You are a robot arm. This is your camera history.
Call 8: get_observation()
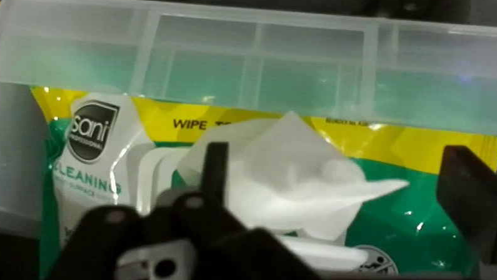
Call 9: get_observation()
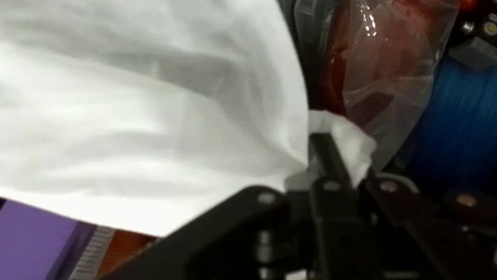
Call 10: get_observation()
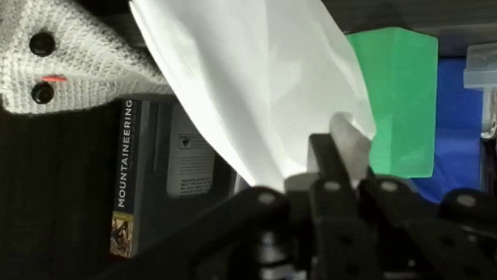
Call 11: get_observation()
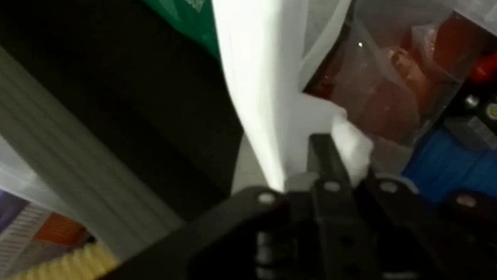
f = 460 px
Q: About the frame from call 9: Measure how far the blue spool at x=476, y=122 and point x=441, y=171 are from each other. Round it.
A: 5 cm
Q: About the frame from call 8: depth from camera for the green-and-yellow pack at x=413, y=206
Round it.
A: 23 cm
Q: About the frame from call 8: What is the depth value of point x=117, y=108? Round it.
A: 23 cm
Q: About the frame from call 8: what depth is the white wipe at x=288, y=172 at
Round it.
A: 18 cm
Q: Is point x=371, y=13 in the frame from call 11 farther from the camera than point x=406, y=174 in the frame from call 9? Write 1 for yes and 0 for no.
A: 0
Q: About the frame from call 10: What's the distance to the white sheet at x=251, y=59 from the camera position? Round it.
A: 19 cm
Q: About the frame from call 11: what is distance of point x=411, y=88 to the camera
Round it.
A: 27 cm
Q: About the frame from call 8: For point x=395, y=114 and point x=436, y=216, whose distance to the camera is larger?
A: Point x=436, y=216
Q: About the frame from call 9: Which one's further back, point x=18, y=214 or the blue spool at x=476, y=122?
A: The blue spool at x=476, y=122
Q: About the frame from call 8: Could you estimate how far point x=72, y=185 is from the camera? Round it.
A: 25 cm
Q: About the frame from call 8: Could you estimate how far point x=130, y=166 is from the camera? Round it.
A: 23 cm
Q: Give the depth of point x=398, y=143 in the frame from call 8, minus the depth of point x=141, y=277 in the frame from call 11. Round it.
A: 13 cm
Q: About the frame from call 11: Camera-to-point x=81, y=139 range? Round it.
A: 18 cm
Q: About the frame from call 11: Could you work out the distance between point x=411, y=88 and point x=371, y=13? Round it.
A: 5 cm
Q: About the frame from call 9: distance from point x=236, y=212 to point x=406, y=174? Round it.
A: 30 cm
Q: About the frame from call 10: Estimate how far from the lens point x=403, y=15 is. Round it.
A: 23 cm
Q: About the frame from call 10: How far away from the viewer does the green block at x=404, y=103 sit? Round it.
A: 23 cm
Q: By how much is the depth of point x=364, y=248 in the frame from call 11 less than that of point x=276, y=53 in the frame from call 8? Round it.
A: 11 cm
